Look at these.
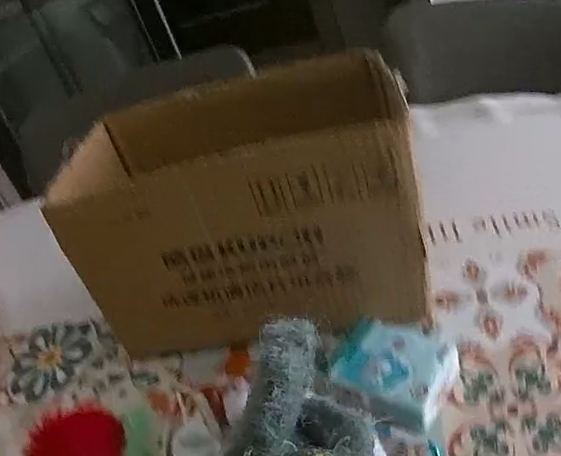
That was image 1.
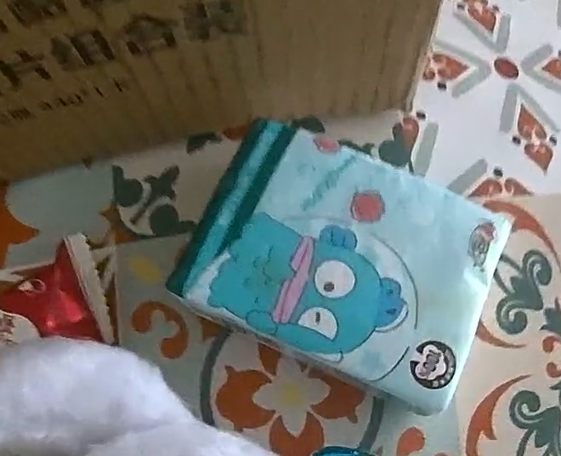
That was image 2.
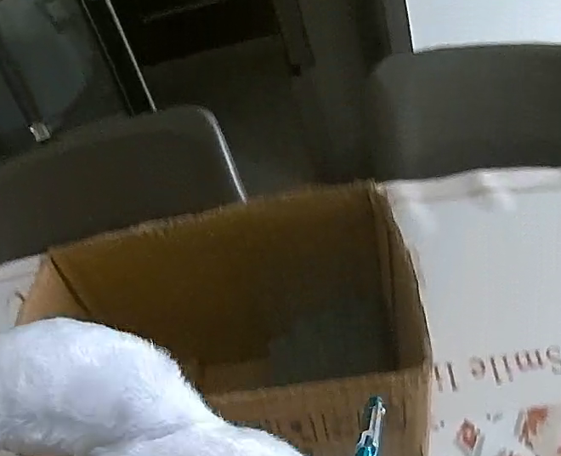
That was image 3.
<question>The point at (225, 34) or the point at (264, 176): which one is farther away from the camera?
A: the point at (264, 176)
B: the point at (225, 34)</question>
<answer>B</answer>
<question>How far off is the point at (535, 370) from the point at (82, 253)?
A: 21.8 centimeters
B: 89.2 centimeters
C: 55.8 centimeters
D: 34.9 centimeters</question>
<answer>D</answer>
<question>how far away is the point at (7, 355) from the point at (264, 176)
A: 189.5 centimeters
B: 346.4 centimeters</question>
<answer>A</answer>
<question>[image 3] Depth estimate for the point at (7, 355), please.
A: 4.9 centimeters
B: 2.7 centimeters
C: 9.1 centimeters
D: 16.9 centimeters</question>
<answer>C</answer>
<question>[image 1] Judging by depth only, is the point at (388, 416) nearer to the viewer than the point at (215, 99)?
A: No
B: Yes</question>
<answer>B</answer>
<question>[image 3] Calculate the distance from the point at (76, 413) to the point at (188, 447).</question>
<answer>2.3 centimeters</answer>
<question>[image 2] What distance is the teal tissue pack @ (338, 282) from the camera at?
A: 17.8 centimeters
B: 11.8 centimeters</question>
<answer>B</answer>
